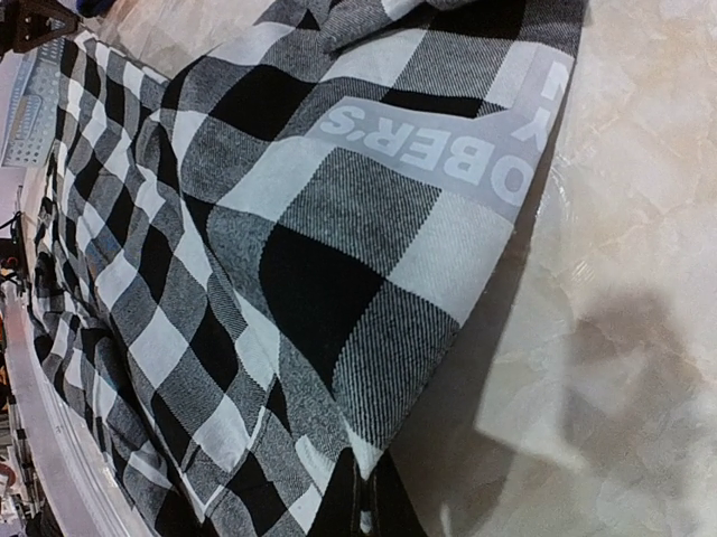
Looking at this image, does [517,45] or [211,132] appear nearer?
[517,45]

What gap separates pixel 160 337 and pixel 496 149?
0.692ft

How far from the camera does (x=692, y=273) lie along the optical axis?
9.2cm

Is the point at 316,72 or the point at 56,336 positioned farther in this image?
the point at 56,336

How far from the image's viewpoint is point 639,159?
102 mm

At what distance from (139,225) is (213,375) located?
12.6 cm

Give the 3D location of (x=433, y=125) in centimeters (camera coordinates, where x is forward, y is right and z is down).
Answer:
(12.4, 2.5, -4.9)

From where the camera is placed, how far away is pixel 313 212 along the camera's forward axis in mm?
122

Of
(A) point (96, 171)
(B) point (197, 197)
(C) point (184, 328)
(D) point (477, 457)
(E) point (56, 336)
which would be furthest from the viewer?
(E) point (56, 336)

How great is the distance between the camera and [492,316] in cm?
12.8

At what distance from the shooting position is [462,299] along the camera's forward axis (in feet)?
0.34

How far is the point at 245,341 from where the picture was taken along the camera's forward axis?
0.586ft

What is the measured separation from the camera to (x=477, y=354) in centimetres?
13.0

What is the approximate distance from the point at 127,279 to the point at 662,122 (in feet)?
1.03

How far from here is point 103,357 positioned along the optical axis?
0.24m

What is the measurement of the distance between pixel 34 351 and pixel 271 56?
65.7cm

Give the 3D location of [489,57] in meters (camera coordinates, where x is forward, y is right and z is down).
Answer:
(0.123, 0.048, -0.078)
